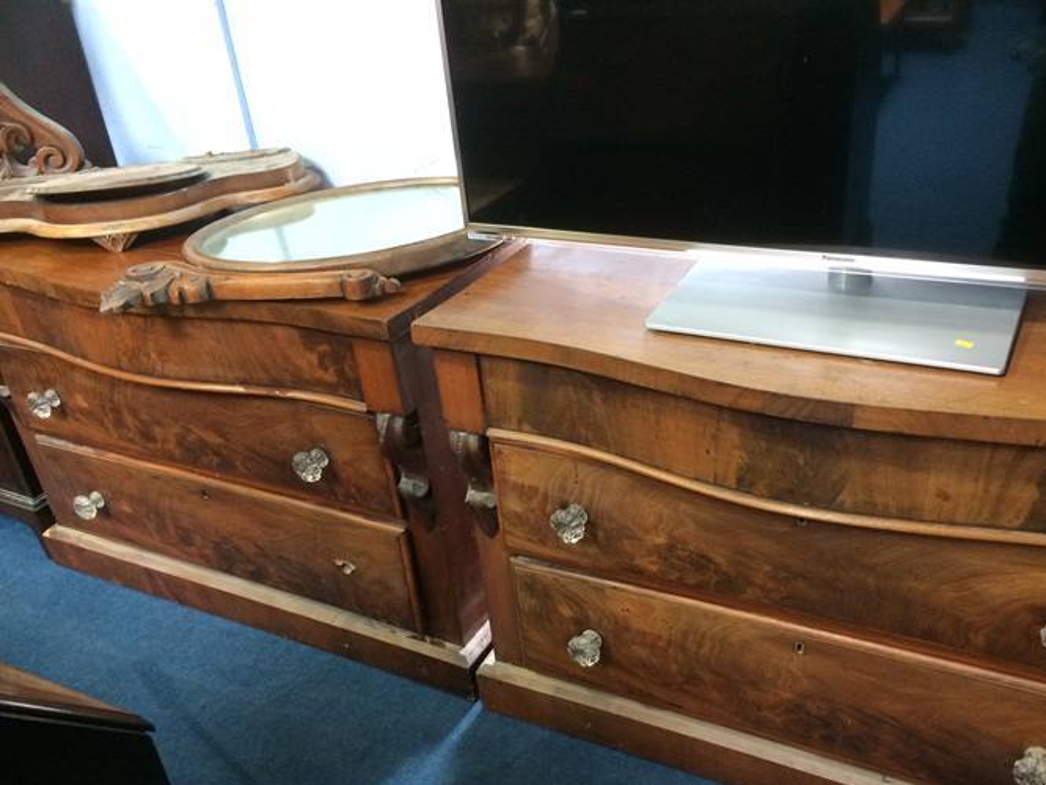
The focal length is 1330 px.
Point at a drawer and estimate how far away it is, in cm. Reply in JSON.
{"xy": [237, 529], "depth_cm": 262.8}
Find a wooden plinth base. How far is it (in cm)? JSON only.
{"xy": [275, 609], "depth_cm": 268.8}
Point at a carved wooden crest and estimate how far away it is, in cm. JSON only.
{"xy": [236, 286], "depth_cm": 222.1}
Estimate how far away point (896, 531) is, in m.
1.944
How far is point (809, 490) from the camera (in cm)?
196.6
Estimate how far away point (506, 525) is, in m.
2.289
